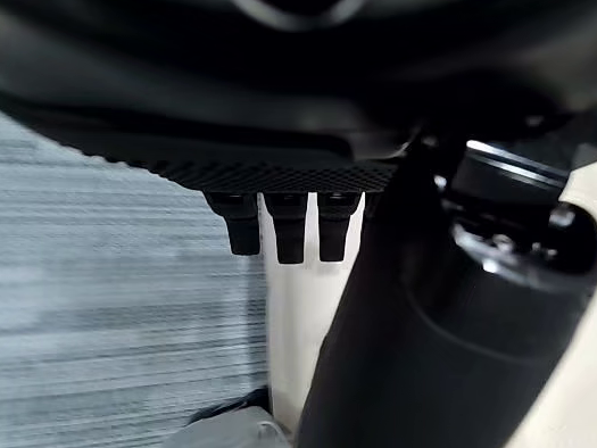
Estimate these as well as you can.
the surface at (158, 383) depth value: 61 centimetres
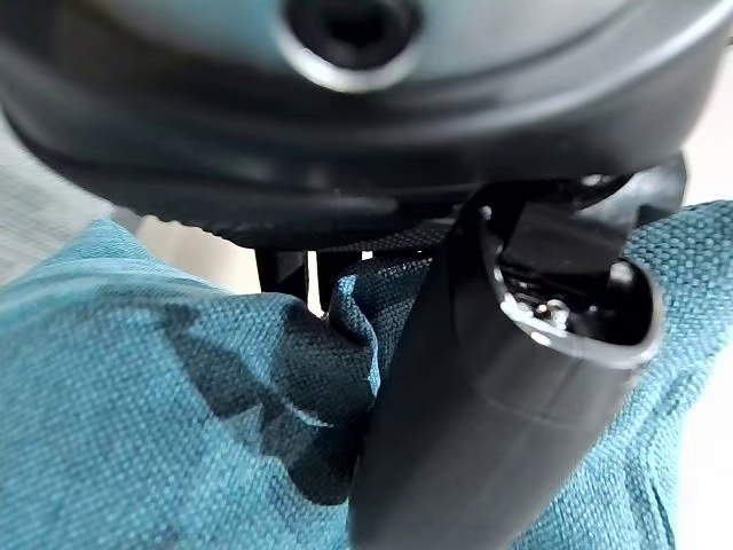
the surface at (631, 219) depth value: 6 centimetres
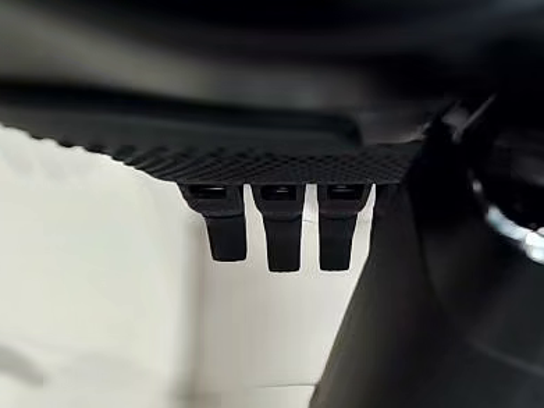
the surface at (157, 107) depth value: 7 centimetres
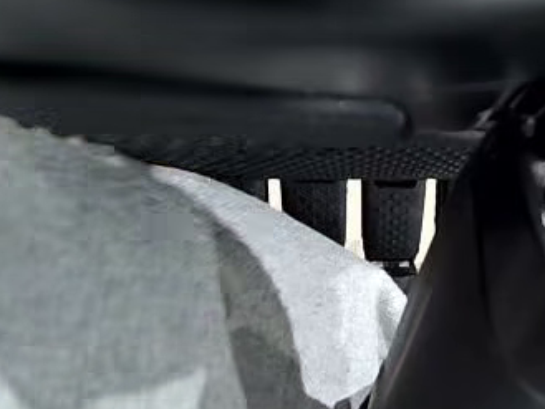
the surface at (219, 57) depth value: 6 centimetres
